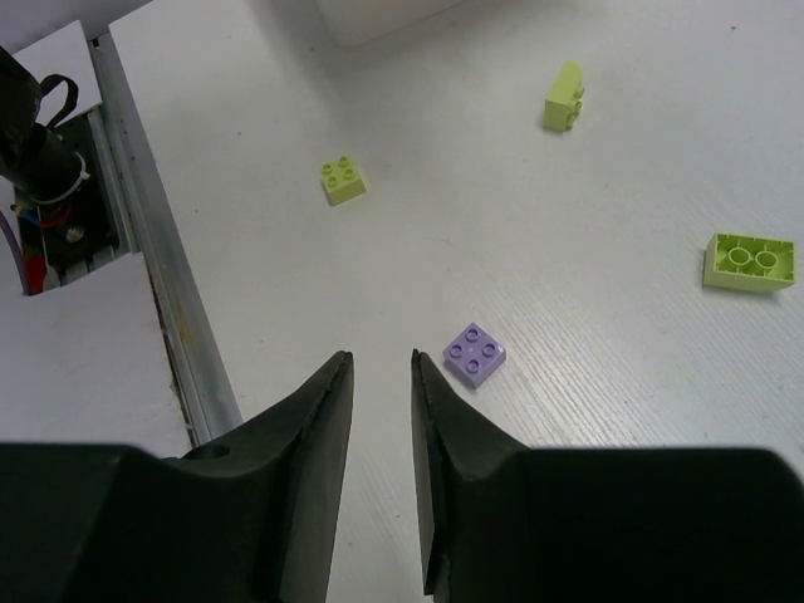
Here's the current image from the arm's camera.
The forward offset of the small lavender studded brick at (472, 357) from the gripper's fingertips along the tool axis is 108 millimetres.
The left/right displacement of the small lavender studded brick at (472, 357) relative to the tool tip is 54 millimetres right.
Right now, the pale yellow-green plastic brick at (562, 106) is 340 millimetres from the gripper tips.
